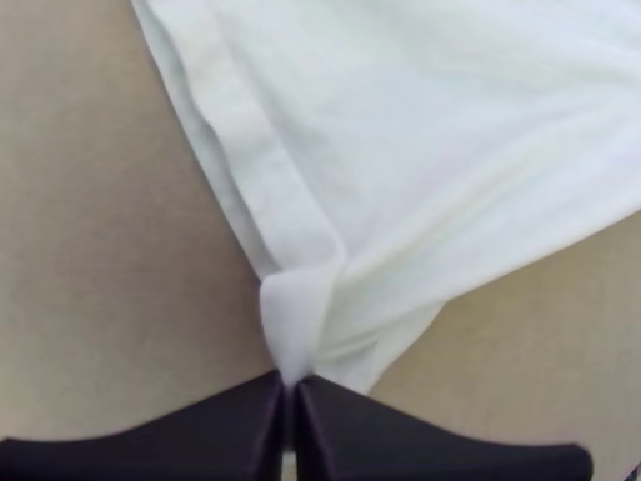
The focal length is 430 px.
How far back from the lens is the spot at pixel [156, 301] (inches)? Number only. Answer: 5.1
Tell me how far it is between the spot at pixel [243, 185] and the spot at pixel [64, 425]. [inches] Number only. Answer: 4.1
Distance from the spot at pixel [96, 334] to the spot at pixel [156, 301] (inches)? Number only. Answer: 0.9
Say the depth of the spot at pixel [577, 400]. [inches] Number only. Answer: 8.0
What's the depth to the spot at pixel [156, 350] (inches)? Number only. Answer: 5.1
